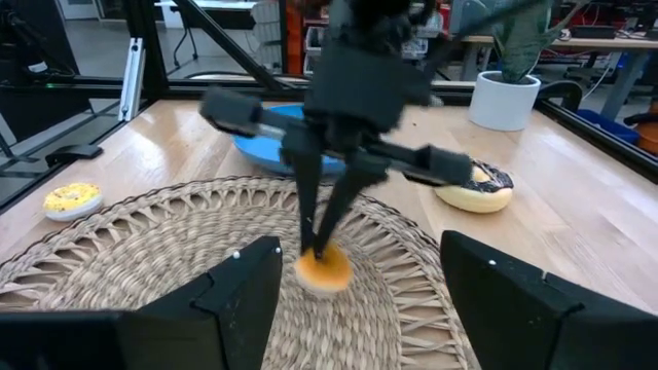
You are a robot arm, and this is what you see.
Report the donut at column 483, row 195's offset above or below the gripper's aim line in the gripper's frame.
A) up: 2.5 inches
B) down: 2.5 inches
B) down: 2.5 inches
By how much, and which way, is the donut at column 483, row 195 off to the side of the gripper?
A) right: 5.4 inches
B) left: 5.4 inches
A) right: 5.4 inches
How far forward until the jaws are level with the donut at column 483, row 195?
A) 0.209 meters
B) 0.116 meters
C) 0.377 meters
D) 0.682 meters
A) 0.209 meters
